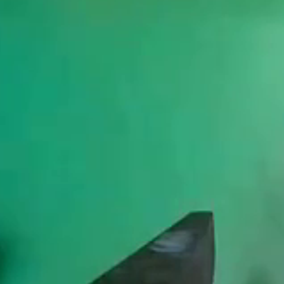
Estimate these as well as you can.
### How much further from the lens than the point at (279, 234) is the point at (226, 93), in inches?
1.0 in

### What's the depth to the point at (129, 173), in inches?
6.3 in

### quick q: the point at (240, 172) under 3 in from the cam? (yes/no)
No

